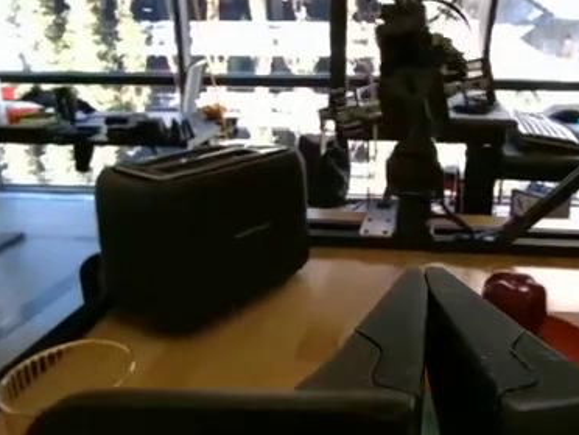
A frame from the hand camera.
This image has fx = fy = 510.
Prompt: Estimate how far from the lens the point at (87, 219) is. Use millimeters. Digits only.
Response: 3603

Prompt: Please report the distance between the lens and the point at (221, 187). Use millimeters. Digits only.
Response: 579

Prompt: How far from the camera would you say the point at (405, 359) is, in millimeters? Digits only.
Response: 65

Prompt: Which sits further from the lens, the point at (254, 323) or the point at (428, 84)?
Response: point at (254, 323)

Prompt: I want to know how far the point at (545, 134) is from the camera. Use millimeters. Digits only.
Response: 1115

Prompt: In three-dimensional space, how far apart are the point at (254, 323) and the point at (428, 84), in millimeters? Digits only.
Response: 336

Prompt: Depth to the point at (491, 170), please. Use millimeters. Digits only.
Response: 1092

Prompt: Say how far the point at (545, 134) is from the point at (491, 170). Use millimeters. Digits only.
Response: 176

